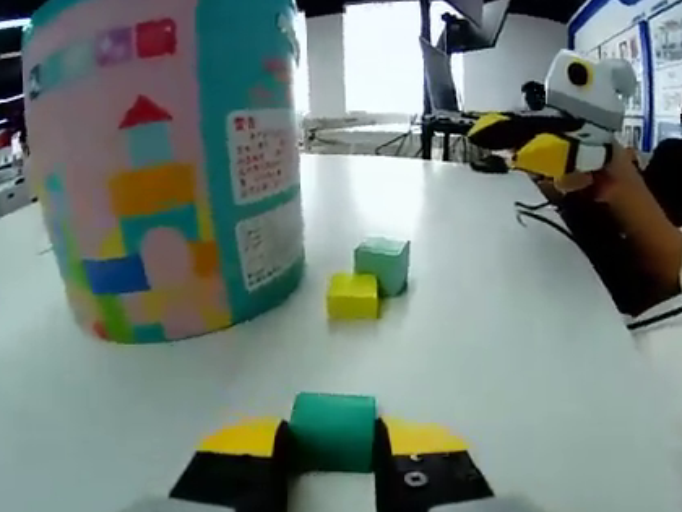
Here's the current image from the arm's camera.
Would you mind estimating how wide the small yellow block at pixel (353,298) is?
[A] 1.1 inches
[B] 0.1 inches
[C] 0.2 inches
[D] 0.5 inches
A
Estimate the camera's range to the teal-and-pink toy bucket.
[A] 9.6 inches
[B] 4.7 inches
B
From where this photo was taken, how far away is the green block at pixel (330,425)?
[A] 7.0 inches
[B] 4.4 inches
B
